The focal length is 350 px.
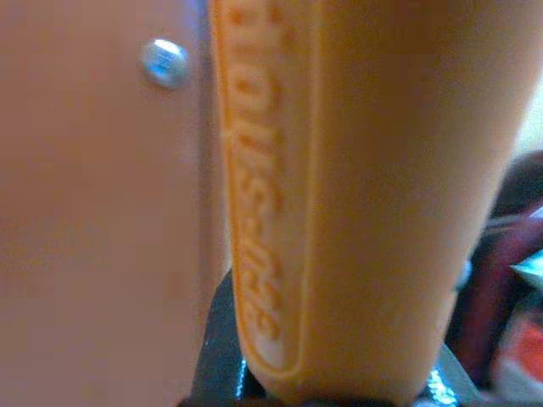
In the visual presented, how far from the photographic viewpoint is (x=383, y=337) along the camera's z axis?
2.18 inches

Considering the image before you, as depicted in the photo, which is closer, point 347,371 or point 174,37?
point 347,371

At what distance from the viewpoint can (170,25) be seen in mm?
433

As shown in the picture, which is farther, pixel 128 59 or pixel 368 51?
pixel 128 59

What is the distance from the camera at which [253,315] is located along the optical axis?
0.063m

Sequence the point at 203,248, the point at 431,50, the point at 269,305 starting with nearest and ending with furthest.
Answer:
the point at 431,50, the point at 269,305, the point at 203,248

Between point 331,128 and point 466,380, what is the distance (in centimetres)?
5.4

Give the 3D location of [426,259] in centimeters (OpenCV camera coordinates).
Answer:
(2.2, 0.8, 5.1)

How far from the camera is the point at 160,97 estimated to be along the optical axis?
0.458m

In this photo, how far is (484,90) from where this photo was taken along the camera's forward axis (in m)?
0.041

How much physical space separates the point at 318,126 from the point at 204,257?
0.550m

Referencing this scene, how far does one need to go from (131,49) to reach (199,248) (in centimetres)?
30.4

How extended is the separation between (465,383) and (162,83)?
1.543 ft

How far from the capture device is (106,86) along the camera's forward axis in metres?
0.434

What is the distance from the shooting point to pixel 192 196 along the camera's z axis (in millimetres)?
527

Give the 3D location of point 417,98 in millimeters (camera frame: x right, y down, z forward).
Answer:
(17, -12, 41)

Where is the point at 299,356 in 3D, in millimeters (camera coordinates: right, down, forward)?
(4, 26, 59)

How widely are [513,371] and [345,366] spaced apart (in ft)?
2.213

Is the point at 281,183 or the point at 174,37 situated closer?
the point at 281,183

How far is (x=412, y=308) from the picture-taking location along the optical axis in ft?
0.176

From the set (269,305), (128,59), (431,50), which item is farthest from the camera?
(128,59)

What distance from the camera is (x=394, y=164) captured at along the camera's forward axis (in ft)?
0.146
